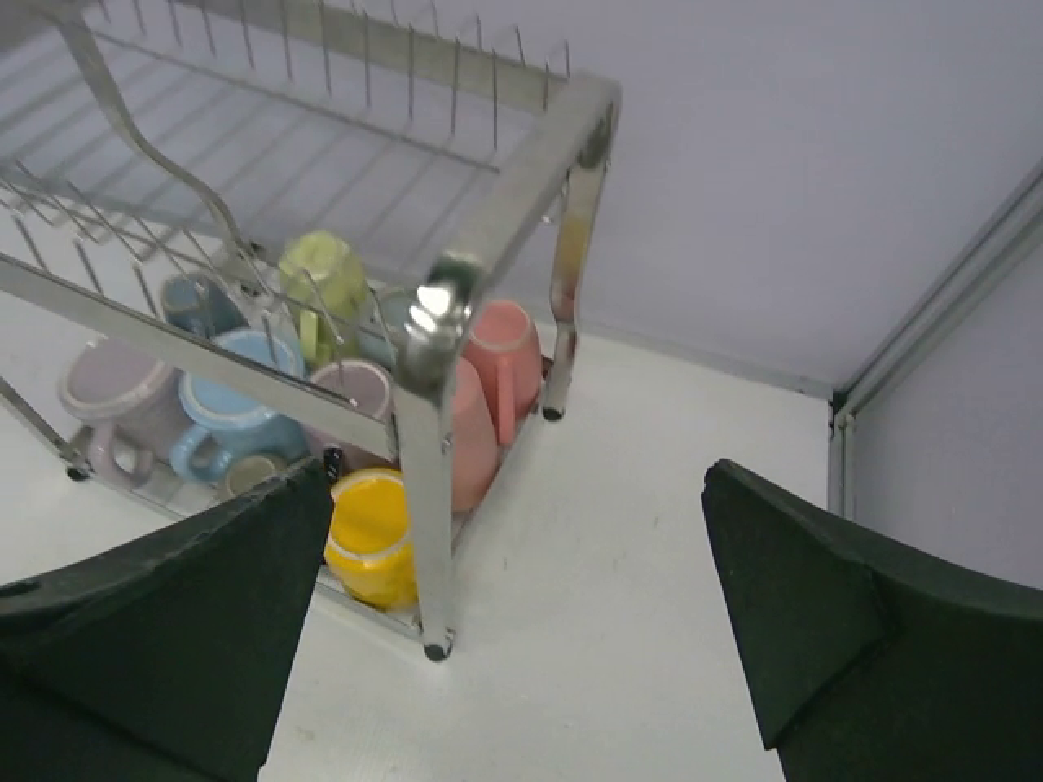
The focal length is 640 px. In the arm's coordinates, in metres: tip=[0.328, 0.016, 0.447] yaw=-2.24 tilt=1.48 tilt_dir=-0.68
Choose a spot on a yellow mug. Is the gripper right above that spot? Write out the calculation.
Yellow mug: pixel (367, 544)
Where the gripper would land: (487, 720)
Gap right in the picture ≈ -0.089 m
Gap up in the picture ≈ 0.095 m
Picture right, in the arm's axes = (cos(yaw), sin(yaw)) = (cos(-2.24), sin(-2.24)) = (-0.620, -0.784)
Picture up, in the arm's axes = (-sin(yaw), cos(yaw)) = (0.784, -0.620)
Move = gap right × picture right + gap up × picture up = -0.089 × (-0.620, -0.784) + 0.095 × (0.784, -0.620) = (0.130, 0.011) m
New position = tip + move = (0.328, 0.016) + (0.130, 0.011) = (0.458, 0.027) m
Length of the move = √(0.130² + 0.011²) = 0.130 m
Lined up (within 0.02 m)? 0.130 ≥ 0.02, so no
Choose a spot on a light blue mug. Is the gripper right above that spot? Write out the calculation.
Light blue mug: pixel (245, 427)
Where the gripper would land: (487, 720)
Gap right in the picture ≈ -0.200 m
Gap up in the picture ≈ 0.192 m
Picture right, in the arm's axes = (cos(yaw), sin(yaw)) = (cos(-2.24), sin(-2.24)) = (-0.620, -0.784)
Picture up, in the arm's axes = (-sin(yaw), cos(yaw)) = (0.784, -0.620)
Move = gap right × picture right + gap up × picture up = -0.200 × (-0.620, -0.784) + 0.192 × (0.784, -0.620) = (0.275, 0.038) m
New position = tip + move = (0.328, 0.016) + (0.275, 0.038) = (0.603, 0.054) m
Length of the move = √(0.275² + 0.038²) = 0.278 m
Lined up (within 0.02 m)? 0.278 ≥ 0.02, so no
